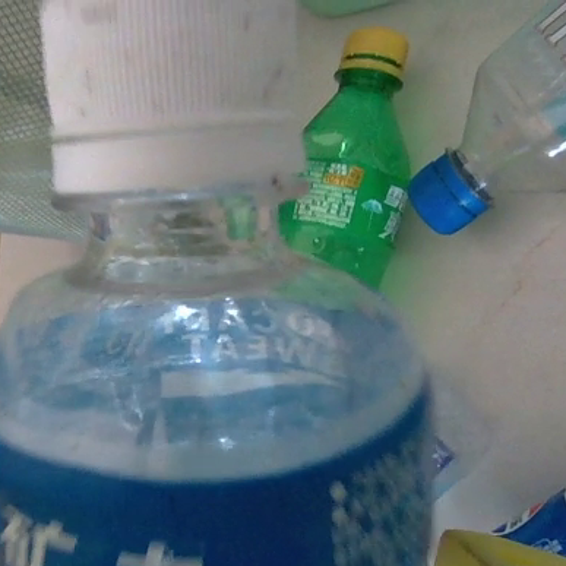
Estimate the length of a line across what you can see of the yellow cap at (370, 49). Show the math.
True size ≈ 2.8 cm
Endpoints: (345, 45), (406, 55)
Size in pixels = sqrt((406 - 345)^2 + (55 - 45)^2) = 62 px
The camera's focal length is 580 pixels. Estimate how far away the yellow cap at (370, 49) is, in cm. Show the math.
Distance from the camera = focal length * true size / size in pixels = 580 * 2.8 / 62 = 26.2 cm
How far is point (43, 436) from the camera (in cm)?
6.9
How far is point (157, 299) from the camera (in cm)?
7.5
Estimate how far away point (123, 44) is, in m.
0.067
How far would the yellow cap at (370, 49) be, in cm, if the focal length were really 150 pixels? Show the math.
Distance from the camera = focal length * true size / size in pixels = 150 * 2.8 / 62 = 6.8 cm
